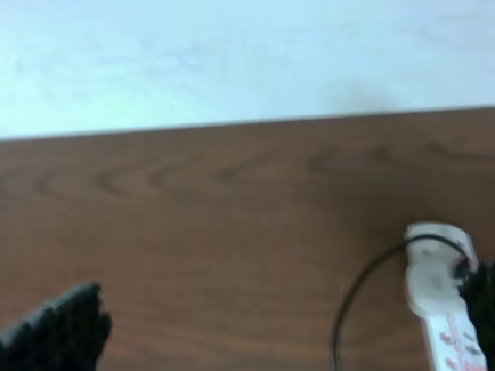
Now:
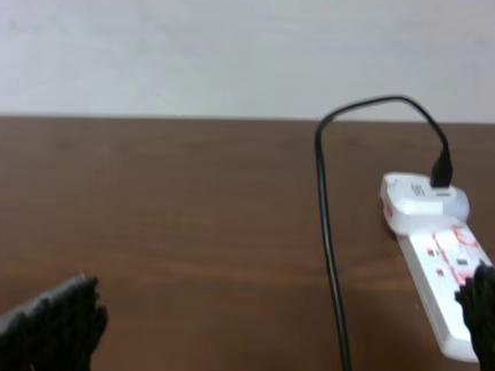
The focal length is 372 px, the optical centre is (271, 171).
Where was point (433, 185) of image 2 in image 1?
[452, 275]
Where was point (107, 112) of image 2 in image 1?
[133, 126]
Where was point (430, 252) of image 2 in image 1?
[445, 339]
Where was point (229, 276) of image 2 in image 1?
[272, 352]
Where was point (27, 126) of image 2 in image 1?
[65, 150]
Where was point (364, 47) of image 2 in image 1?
[394, 46]
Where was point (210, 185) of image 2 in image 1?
[245, 233]
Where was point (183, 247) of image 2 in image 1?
[230, 317]
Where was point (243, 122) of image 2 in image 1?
[268, 128]
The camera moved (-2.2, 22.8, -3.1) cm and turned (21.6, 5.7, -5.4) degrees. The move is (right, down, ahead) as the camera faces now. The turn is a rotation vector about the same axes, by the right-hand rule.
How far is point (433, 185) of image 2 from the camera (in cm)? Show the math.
Same point in image 1: (452, 275)
Lens distortion: small
Corrected for the turn = (452, 275) rotated by (-21.6, -5.7, 5.4) degrees = (421, 463)
Shift in y = 463 − 185 = 278 px
Pixels from centre = 463 − 171 = 292 px
Depth = (focal length × move down − pixels from centre × move ahead) ÷ shift = (372 × 22.8 − 292 × (-3.1)) ÷ 278 = (8481.6 − (-905.2)) ÷ 278 = 9386.8 ÷ 278 = 33.8 cm
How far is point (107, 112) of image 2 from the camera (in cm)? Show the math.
Same point in image 1: (133, 126)
Lens distortion: small
Corrected for the turn = (133, 126) rotated by (-21.6, -5.7, 5.4) degrees = (84, 254)
Shift in y = 254 − 112 = 142 px
Pixels from centre = 254 − 171 = 83 px
Depth = (focal length × move down − pixels from centre × move ahead) ÷ shift = (372 × 22.8 − 83 × (-3.1)) ÷ 142 = (8481.6 − (-257.3)) ÷ 142 = 8738.9 ÷ 142 = 61.5 cm
